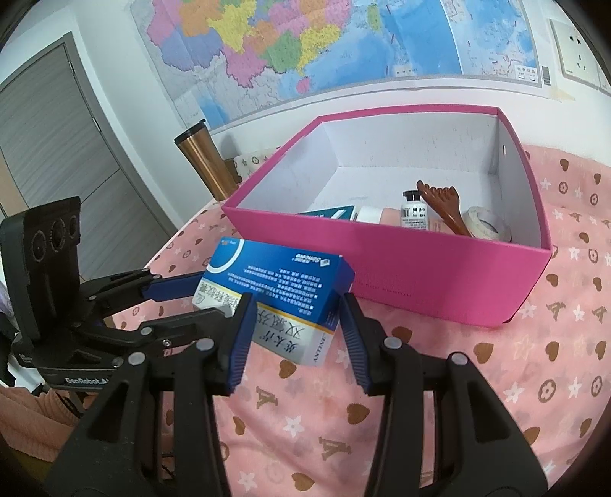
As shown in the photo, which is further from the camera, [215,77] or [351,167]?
[215,77]

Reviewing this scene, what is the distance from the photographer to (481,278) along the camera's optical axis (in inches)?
4.44

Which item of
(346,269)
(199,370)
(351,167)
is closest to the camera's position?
(199,370)

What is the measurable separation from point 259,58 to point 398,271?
45.3 cm

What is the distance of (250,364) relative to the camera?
0.694 feet

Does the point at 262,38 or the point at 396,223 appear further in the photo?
the point at 262,38

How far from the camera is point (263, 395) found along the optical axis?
18.1cm

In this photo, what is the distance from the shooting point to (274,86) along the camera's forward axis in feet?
1.29

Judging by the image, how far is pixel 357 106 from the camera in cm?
34.4

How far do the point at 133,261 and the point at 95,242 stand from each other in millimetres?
286

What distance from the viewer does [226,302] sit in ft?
0.47

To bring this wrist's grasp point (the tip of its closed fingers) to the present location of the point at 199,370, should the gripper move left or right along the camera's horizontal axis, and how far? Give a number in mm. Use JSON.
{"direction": "left", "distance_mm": 32}

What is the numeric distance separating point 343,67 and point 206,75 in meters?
0.36

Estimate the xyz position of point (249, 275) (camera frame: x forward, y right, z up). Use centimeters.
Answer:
(14.4, -2.9, -2.2)

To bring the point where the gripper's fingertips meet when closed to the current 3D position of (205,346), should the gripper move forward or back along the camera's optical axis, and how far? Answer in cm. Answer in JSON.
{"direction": "back", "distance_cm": 5.4}

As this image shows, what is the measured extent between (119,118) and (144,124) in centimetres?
39.8

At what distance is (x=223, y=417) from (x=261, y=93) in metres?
0.54

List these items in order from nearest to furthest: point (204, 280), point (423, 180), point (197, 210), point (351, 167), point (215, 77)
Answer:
point (204, 280), point (423, 180), point (351, 167), point (215, 77), point (197, 210)

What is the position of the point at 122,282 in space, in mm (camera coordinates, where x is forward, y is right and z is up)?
(160, -150, -36)

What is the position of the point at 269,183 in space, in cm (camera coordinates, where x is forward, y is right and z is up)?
(29.7, -3.5, 7.3)

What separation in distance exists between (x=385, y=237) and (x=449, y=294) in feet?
0.23

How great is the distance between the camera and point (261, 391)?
185 millimetres

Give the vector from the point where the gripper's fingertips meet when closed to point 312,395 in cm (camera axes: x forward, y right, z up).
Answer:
(3.8, 1.3, -9.5)

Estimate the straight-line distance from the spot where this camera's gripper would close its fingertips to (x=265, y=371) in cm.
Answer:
11.9

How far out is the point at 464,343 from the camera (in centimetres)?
14.3

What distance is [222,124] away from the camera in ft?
1.84

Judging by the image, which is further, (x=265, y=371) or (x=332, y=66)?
(x=332, y=66)
